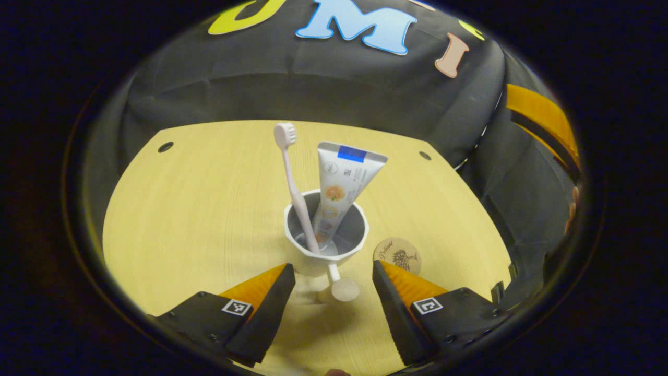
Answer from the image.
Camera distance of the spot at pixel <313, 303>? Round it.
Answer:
6 inches
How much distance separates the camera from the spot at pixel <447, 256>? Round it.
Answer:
10 inches
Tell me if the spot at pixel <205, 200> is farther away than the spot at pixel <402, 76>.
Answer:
no
